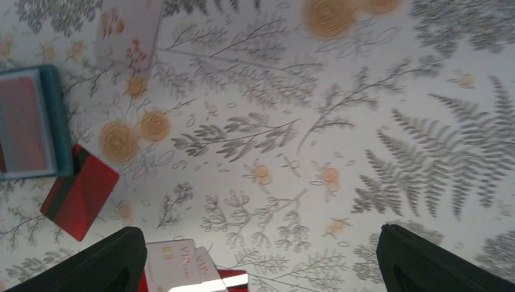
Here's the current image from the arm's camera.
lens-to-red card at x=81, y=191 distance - 25 centimeters
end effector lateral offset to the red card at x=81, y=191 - 18 centimeters to the left
